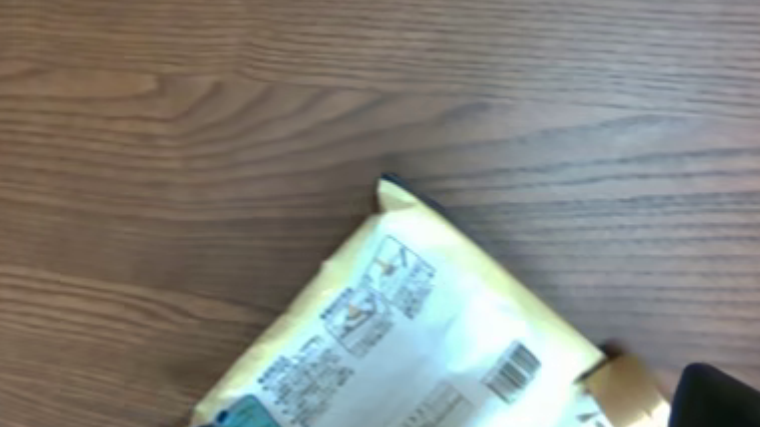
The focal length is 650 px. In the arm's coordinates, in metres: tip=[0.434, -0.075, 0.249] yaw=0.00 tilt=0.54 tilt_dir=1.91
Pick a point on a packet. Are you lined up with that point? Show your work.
Packet: at (422, 407)
Going straight down, the gripper lands at: (407, 264)
Offset right in the image: about 0.008 m
Offset up in the image: about -0.066 m
Image right, in the arm's axes = (cos(yaw), sin(yaw)) = (cos(0.00), sin(0.00)) = (1.000, 0.000)
Image up, in the arm's axes = (-sin(yaw), cos(yaw)) = (0.000, 1.000)
Move = offset right * image right + offset up * image up = 0.008 * (1.000, 0.000) + (-0.066) * (0.000, 1.000) = (0.008, -0.066) m
Goal = tip + move = (0.434, -0.075) + (0.008, -0.066) = (0.442, -0.141) m
Length of the move = sqrt(0.008^2 + (-0.066)^2) = 0.066 m
Lined up (within 0.02 m)? 0.066 >= 0.02, so no
